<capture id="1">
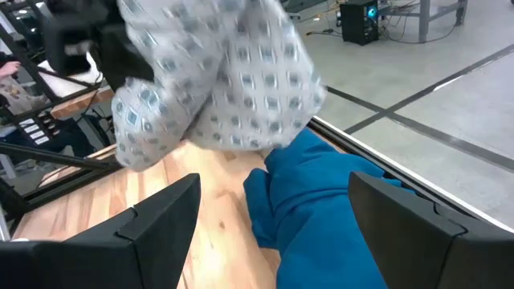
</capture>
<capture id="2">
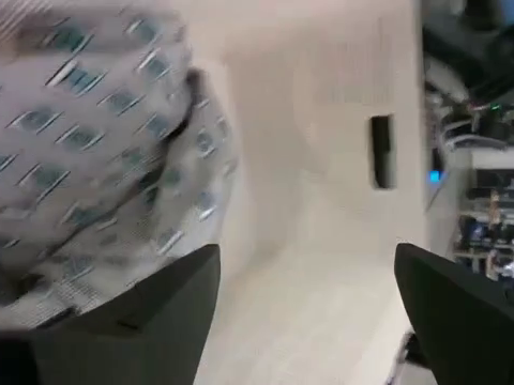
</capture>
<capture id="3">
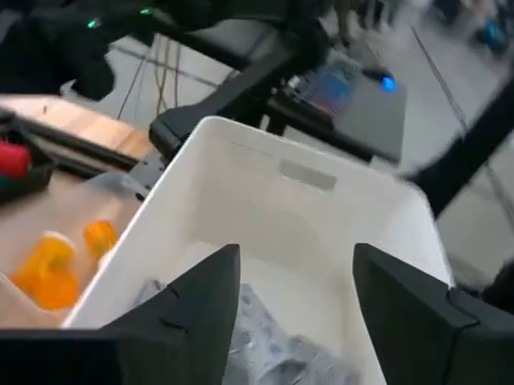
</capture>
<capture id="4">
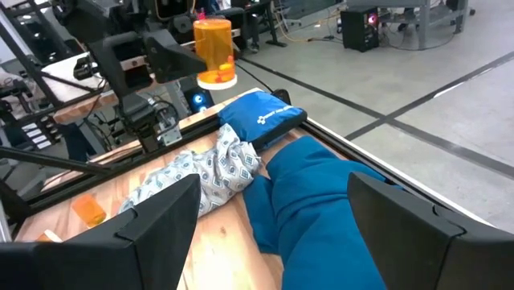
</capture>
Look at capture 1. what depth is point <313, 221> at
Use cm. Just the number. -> 31.9
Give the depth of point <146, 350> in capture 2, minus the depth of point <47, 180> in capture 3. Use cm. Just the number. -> -46.9
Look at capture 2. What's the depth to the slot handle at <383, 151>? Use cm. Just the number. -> 35.8
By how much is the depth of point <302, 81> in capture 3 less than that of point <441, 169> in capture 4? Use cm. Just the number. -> 96.7
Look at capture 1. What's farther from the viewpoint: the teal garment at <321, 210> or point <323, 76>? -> point <323, 76>
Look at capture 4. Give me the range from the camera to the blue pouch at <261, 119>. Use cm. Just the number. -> 60.1
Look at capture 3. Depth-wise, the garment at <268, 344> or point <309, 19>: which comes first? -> garment at <268, 344>
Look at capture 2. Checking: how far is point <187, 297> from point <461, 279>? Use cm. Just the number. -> 6.3
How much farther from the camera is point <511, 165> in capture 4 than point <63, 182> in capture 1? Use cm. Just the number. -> 71.5
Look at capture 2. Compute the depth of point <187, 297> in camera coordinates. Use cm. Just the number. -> 7.9
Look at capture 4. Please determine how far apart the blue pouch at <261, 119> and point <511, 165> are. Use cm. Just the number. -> 164.9
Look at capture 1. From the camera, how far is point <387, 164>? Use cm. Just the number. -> 44.4
